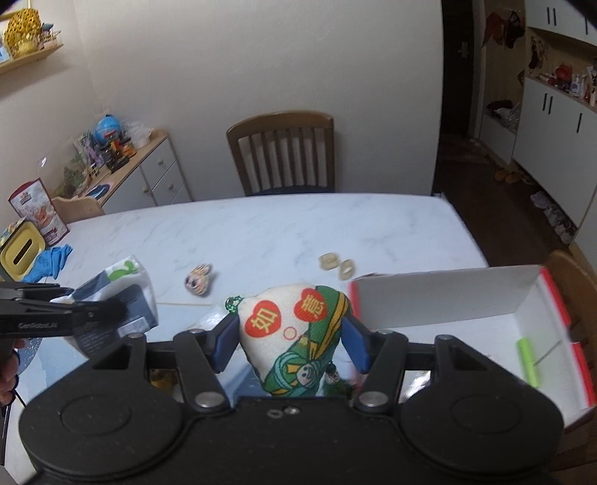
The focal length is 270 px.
> Given point (280, 274) and the point at (294, 335), return the one farther from the camera.
point (280, 274)
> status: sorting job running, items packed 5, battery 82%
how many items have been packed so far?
5 items
> Quick one: depth of the open red box at (466, 294)?
31.1 centimetres
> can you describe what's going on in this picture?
a black gripper is holding a soft, colorful item with red hearts and chinese characters over a white marble-look table. an open white box with red edges sits on the right, and another black gripper on the left holds a packet. behind the table there's a wooden chair, a small cabinet with clutter on it, and a dark hallway with white cupboards.
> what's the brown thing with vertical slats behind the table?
a wooden chair
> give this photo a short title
two grippers at a dining table
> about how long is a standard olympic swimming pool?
50 meters
